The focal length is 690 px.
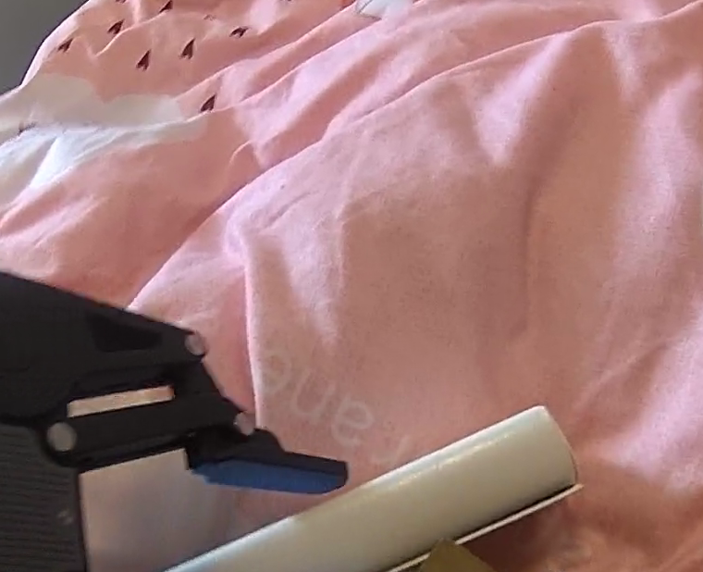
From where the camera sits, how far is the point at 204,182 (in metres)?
0.359

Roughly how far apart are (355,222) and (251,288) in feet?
0.155

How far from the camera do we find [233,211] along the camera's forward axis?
323 millimetres

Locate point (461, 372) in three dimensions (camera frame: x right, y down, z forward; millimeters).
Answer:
(40, 31, 248)

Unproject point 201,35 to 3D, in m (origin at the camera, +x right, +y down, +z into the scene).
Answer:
(-0.114, -0.184, 0.477)

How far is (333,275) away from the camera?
0.258 metres

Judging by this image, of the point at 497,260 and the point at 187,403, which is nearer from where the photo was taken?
the point at 187,403

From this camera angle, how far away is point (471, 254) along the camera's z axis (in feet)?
0.835

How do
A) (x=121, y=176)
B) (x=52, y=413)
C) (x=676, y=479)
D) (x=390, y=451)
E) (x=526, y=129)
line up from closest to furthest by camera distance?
(x=52, y=413) < (x=676, y=479) < (x=390, y=451) < (x=526, y=129) < (x=121, y=176)

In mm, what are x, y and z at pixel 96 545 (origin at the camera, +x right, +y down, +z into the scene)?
(-97, 89, 230)

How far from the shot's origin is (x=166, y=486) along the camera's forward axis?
24.1cm

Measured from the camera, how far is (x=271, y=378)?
248 mm

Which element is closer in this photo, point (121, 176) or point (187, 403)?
point (187, 403)

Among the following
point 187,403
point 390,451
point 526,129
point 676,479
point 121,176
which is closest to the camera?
point 187,403

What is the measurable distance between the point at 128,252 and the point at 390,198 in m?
0.141

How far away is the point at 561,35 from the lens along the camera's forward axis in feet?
0.961

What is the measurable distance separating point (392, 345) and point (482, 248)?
1.94 inches

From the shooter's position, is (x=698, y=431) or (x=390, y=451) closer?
(x=698, y=431)

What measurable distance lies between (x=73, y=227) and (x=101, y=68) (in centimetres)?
20.7

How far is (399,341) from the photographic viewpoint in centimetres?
24.8

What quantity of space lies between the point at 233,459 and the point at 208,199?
191 millimetres

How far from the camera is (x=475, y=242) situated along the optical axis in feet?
0.838

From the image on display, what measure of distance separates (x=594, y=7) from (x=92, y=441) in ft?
1.009
